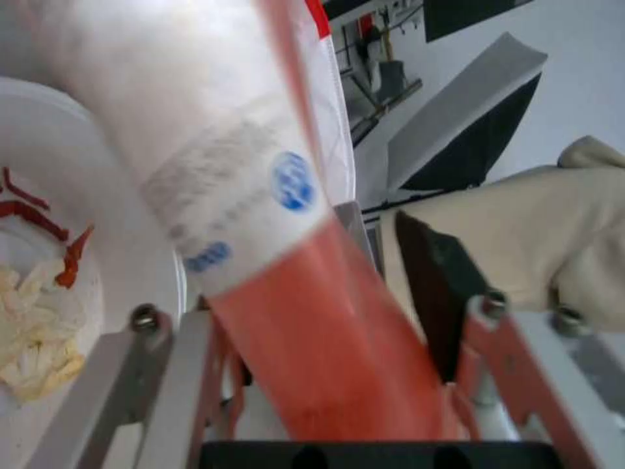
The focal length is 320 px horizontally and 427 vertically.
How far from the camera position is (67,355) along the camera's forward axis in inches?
9.82

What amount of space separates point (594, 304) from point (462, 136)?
0.815 meters

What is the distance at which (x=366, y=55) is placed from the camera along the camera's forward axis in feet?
5.795

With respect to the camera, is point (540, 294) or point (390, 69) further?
point (390, 69)

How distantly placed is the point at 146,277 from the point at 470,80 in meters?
1.591

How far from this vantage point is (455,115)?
4.547 ft

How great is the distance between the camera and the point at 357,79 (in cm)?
179.7

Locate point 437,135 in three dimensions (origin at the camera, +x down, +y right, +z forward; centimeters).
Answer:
(-33.8, 56.5, 141.4)

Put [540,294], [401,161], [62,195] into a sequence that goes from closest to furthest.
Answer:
[62,195] → [540,294] → [401,161]

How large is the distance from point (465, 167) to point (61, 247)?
1.527m

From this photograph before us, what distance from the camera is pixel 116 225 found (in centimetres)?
25.8

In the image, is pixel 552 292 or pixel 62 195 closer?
pixel 62 195

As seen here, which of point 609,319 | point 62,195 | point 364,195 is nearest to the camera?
point 62,195

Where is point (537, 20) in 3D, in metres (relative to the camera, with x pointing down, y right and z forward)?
(-1.183, 1.646, 2.272)

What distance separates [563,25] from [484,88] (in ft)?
5.161

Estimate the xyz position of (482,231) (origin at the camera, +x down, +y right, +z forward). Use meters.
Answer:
(-0.008, 0.422, 0.778)

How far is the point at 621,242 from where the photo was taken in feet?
2.081

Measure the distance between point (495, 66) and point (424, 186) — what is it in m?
0.479

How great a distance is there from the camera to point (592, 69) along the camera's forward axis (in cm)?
222.0

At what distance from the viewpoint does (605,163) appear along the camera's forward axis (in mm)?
760

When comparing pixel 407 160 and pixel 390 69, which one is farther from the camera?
pixel 390 69

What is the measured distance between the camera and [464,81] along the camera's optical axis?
1.498 meters

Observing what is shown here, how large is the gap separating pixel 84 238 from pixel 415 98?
2596 millimetres
